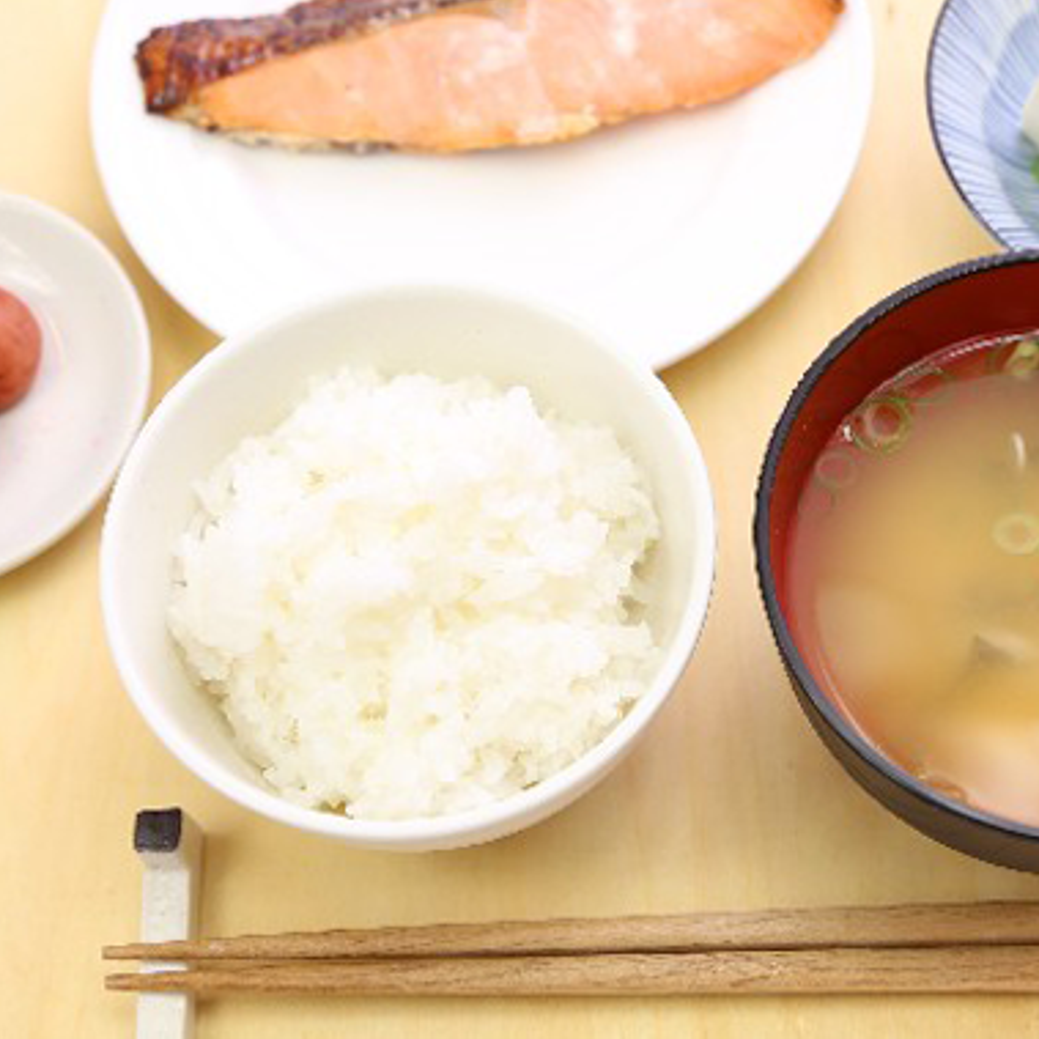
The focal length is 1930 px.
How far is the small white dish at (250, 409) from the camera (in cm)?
36.4
